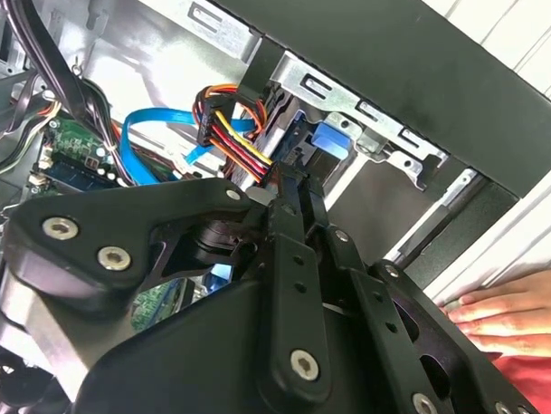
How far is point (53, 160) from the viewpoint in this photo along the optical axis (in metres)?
0.305

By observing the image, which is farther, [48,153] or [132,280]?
[48,153]

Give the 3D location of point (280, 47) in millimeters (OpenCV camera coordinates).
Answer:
(2, -58, 131)

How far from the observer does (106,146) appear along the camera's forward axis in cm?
24.8

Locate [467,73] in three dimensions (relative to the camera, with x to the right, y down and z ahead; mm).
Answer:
(71, -49, 133)

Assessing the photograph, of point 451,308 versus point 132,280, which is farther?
point 451,308

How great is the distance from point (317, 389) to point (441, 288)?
0.413 metres

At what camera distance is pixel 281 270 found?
87 mm

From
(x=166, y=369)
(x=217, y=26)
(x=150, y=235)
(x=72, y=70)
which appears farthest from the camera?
(x=72, y=70)

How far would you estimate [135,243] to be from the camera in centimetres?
7.7

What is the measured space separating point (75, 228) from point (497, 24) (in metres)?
0.341

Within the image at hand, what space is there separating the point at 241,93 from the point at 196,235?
61mm

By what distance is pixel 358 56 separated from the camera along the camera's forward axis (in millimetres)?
129

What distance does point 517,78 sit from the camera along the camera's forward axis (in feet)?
0.439

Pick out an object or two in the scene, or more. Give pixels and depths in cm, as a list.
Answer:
- case [406, 66]: 13.1 cm

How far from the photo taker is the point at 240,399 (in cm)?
6.2

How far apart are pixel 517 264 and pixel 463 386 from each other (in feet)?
1.288

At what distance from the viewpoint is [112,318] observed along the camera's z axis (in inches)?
2.81
